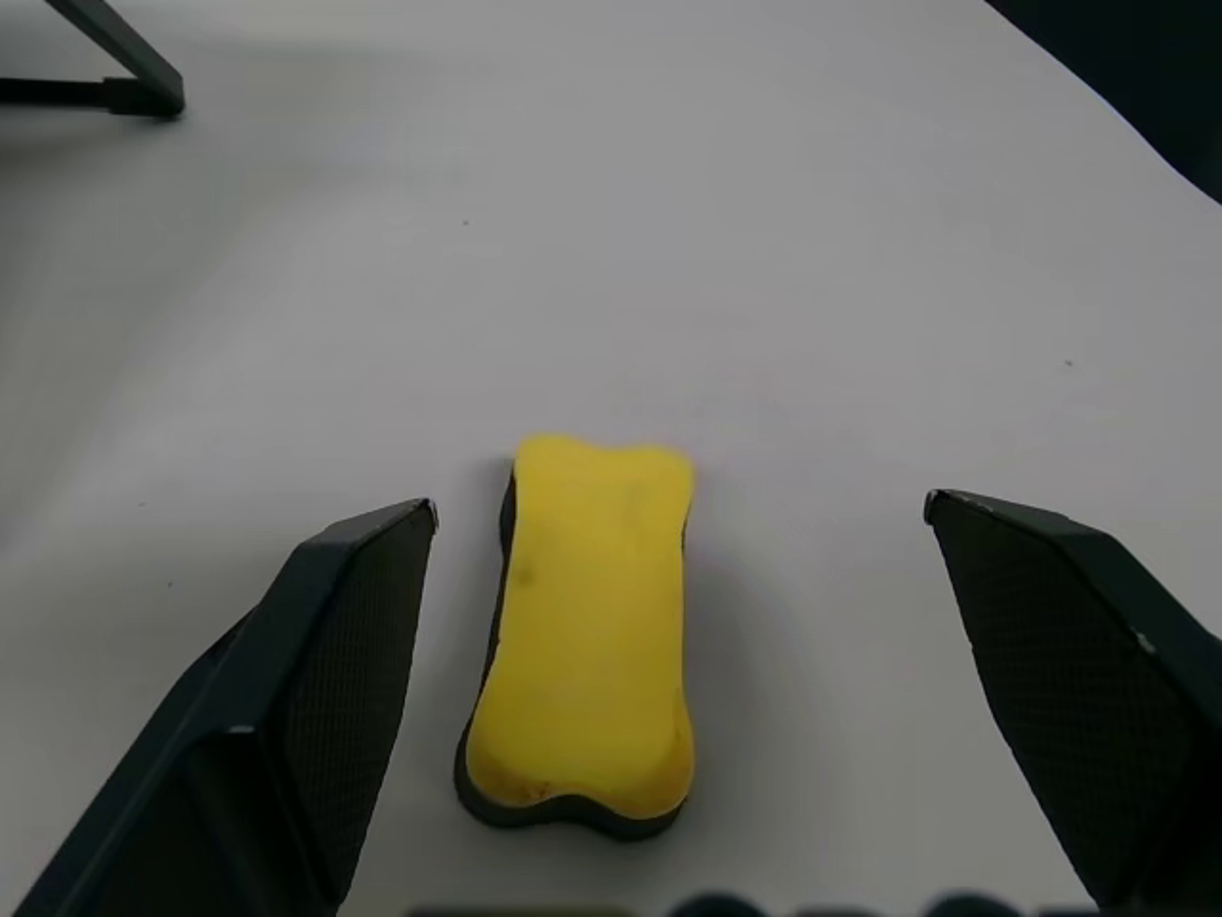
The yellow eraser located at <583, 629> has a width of 0.03 meters.
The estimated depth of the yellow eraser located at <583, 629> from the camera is 0.12 meters.
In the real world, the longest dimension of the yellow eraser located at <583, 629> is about 0.06 meters.
